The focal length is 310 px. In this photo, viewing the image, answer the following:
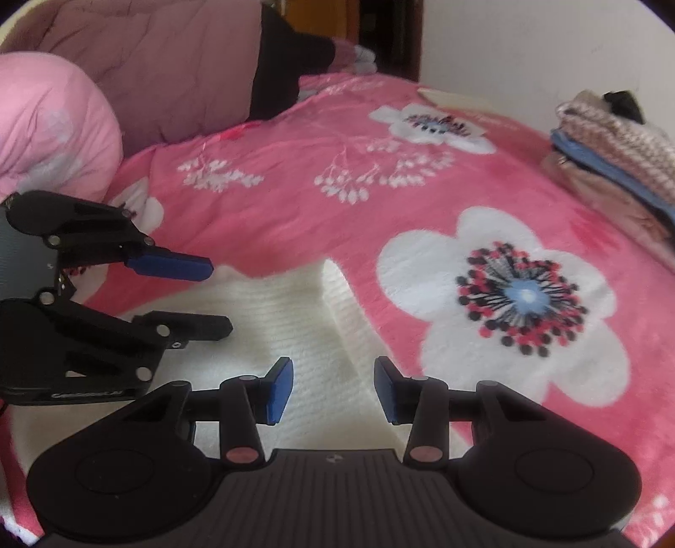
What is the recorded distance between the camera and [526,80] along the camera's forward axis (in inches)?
39.81

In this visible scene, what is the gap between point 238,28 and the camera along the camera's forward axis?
15.50 inches

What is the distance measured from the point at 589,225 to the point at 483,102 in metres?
0.53

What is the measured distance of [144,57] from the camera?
33.5cm

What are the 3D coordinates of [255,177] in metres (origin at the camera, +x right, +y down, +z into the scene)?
(-0.099, -0.140, 0.366)

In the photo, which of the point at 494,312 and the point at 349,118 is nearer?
the point at 494,312

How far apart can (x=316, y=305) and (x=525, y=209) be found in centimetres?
29.4

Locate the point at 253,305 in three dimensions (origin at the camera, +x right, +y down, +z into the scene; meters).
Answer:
(-0.053, 0.010, 0.198)

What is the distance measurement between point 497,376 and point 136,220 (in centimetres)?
41.1

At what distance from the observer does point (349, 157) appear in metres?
0.40

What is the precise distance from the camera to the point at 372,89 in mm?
692

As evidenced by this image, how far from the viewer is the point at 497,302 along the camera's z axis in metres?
0.24

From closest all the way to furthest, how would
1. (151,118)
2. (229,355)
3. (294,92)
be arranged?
(229,355), (151,118), (294,92)

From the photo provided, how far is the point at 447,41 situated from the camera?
48.26 inches

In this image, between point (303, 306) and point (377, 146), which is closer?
point (303, 306)

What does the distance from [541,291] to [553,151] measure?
300 millimetres

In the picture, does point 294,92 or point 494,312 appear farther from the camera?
point 294,92

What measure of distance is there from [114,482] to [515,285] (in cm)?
29.6

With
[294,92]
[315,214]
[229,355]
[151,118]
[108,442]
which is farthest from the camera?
[294,92]

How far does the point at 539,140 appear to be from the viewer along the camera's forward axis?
0.51 metres

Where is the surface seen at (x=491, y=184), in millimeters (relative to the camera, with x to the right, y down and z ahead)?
(205, -140, 362)

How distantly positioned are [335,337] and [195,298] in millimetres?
95

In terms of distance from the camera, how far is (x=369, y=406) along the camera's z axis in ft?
0.55
